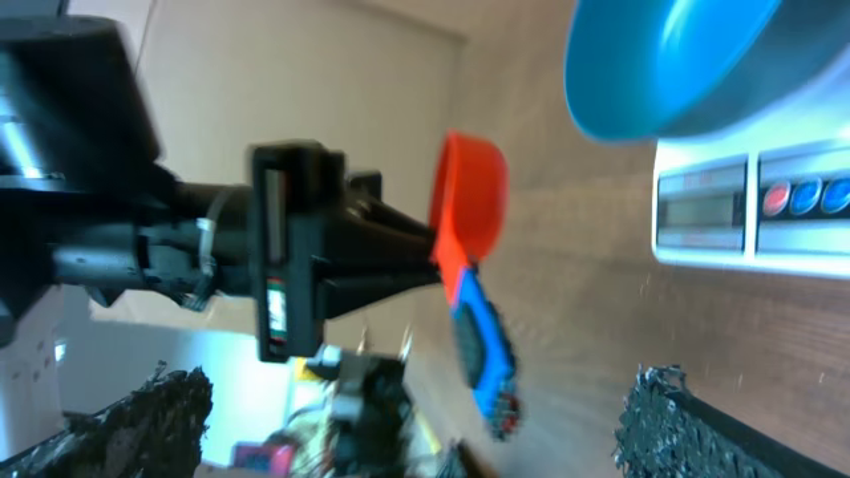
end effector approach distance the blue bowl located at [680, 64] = 9 in
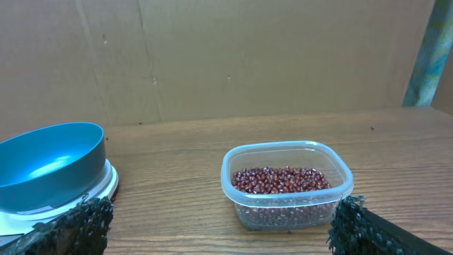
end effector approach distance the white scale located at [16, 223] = 6 in
